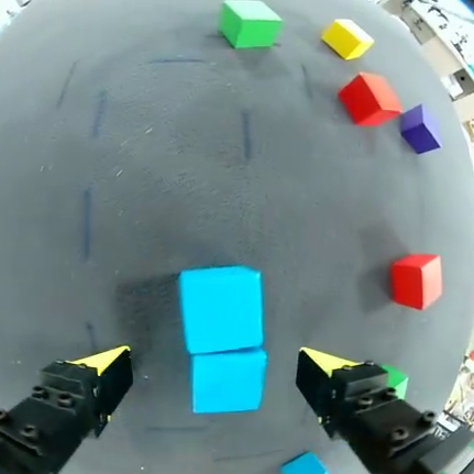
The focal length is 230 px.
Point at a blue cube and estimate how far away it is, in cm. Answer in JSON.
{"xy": [219, 297], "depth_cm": 8.4}
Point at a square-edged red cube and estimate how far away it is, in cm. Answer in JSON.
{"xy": [371, 101], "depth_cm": 9.2}
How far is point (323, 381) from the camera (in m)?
0.071
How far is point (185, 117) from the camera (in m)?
0.106
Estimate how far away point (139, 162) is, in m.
0.105
